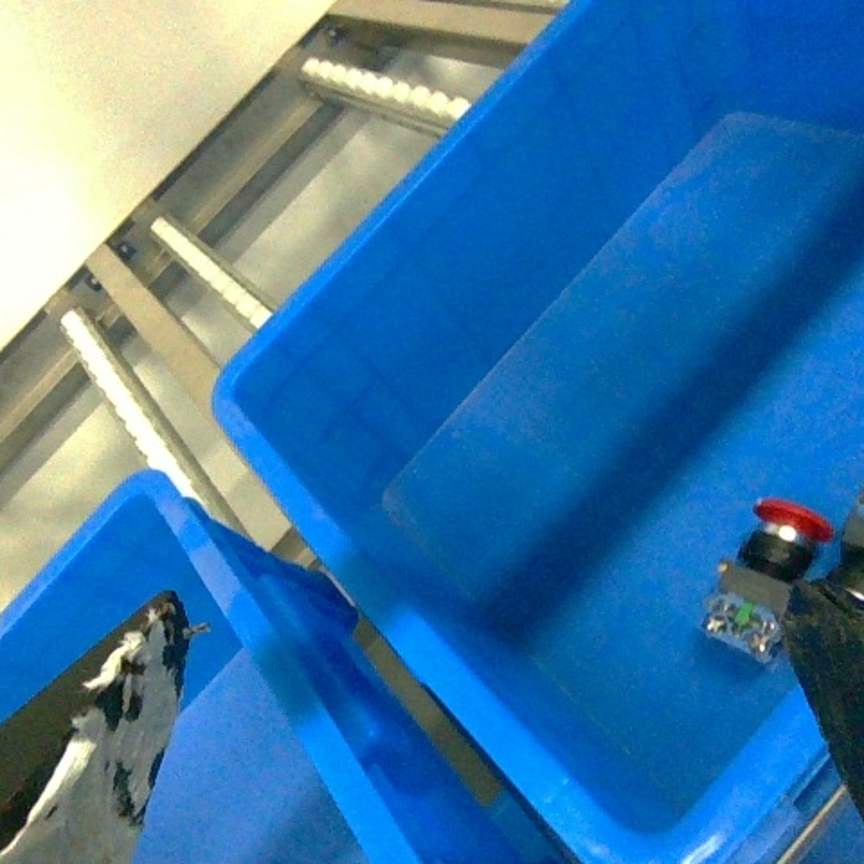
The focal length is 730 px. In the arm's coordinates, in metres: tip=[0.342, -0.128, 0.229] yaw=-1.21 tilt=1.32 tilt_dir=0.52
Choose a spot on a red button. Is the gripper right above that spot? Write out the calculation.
Red button: at (769, 571)
Spot straight below the gripper: (759, 831)
Gap right in the image ≈ 0.015 m
Gap up in the image ≈ 0.136 m
Image right, in the arm's axes = (cos(yaw), sin(yaw)) = (cos(-1.21), sin(-1.21)) = (0.353, -0.936)
Image up, in the arm's axes = (-sin(yaw), cos(yaw)) = (0.936, 0.353)
Move = gap right · image right + gap up · image up = 0.015 · (0.353, -0.936) + 0.136 · (0.936, 0.353) = (0.133, 0.034) m
Goal = tip + move = (0.342, -0.128) + (0.133, 0.034) = (0.475, -0.094) m
Length of the move = √(0.133² + 0.034²) = 0.137 m
Lined up (within 0.02 m)? 0.137 ≥ 0.02, so no
